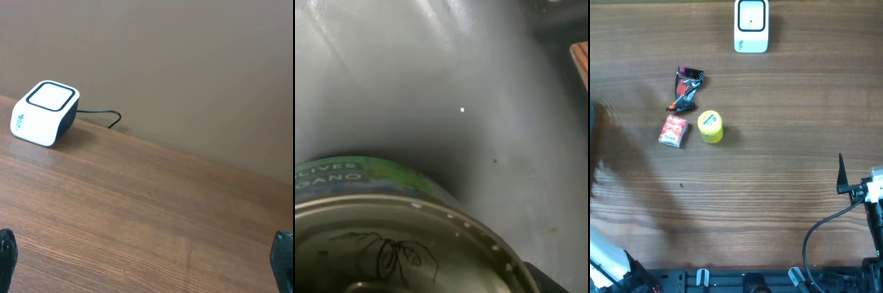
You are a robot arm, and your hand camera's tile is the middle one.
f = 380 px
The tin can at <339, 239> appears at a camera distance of 0.066 m.
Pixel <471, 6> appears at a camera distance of 0.101 m.
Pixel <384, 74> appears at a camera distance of 0.100 m.
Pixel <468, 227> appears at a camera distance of 0.071 m.
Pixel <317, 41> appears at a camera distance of 0.092 m.
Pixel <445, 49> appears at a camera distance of 0.104 m.
